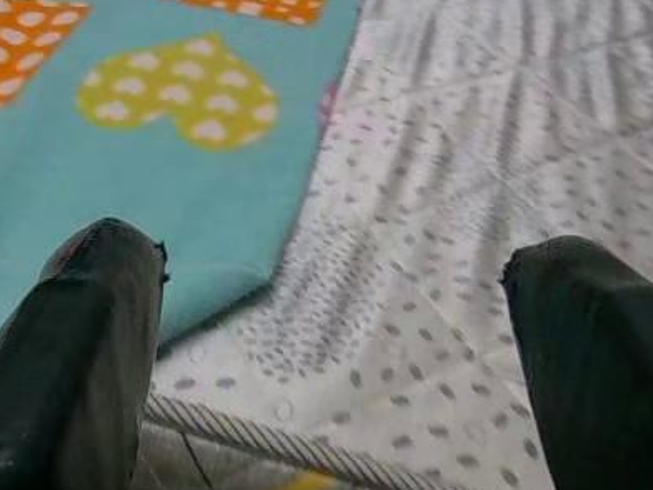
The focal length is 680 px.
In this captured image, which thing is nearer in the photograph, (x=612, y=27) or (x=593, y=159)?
(x=593, y=159)

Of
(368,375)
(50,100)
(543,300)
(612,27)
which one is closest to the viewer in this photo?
(543,300)

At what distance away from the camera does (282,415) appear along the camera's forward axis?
29.3 cm

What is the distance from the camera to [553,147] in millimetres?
451

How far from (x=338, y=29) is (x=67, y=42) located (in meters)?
0.197

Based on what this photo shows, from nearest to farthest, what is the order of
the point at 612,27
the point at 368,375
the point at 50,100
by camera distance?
the point at 368,375 < the point at 50,100 < the point at 612,27

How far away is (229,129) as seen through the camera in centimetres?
41.3

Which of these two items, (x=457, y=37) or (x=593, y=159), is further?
(x=457, y=37)

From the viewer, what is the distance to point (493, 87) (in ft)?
1.614

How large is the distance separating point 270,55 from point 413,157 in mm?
131

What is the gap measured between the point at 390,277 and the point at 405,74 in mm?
194

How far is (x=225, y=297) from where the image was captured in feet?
1.058

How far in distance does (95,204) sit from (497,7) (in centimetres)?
39.1

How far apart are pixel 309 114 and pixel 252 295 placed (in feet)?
0.488

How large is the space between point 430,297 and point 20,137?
248mm

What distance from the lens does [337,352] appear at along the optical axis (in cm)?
31.9

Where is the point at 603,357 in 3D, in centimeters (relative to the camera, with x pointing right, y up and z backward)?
(3.0, -1.2, -7.6)

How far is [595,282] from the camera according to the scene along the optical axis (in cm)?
8.2

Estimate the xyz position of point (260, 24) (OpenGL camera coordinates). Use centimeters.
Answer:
(-4.9, 16.4, -50.1)

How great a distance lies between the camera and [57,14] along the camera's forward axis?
1.570 feet

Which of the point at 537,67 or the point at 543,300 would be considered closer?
the point at 543,300

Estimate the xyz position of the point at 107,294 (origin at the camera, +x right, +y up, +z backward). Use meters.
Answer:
(-0.024, -0.005, -0.074)

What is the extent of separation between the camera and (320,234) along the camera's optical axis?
36.9 cm
